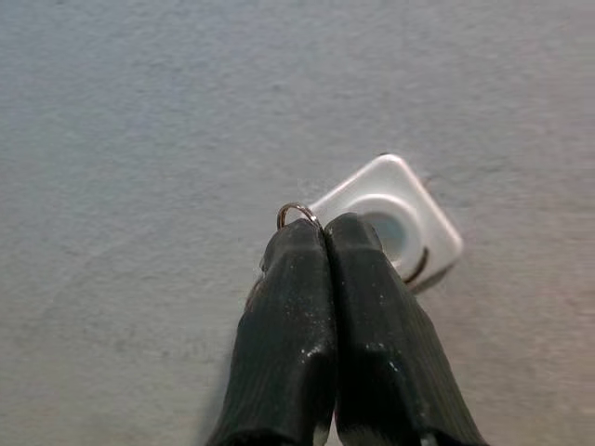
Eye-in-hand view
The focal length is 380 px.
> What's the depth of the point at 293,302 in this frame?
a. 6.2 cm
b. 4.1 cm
a
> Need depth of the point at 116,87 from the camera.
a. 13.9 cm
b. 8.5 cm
a
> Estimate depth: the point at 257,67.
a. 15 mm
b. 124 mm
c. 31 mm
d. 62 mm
b
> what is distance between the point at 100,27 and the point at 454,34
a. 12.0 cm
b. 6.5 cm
a
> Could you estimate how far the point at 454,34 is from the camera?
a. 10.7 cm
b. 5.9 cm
a
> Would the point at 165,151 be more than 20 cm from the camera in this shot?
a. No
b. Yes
a
